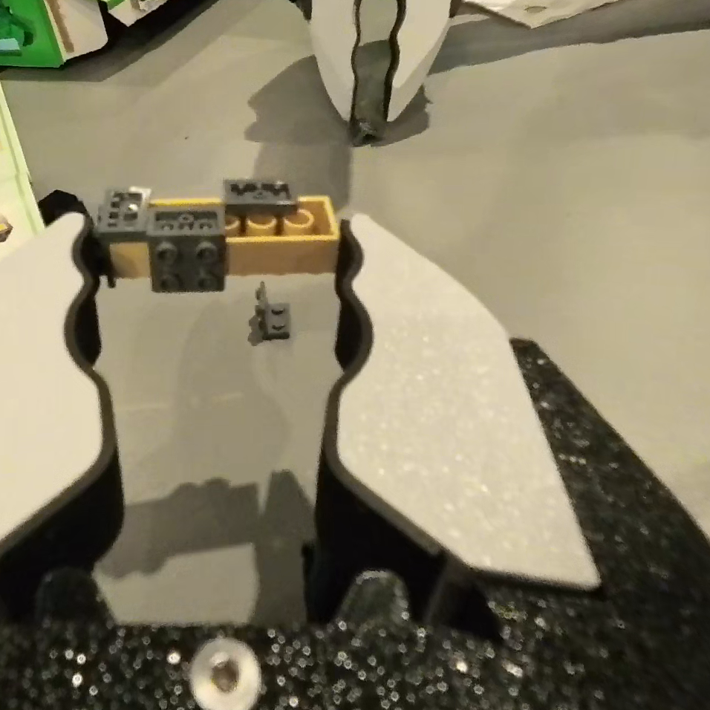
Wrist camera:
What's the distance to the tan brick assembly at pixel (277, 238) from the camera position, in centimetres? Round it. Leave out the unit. 12
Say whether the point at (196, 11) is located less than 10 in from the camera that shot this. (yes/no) No
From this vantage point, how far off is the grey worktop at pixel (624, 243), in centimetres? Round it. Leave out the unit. 26
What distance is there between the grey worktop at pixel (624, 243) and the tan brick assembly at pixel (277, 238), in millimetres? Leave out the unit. 184
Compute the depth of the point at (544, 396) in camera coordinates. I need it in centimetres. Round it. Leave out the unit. 9
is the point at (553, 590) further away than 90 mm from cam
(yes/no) No
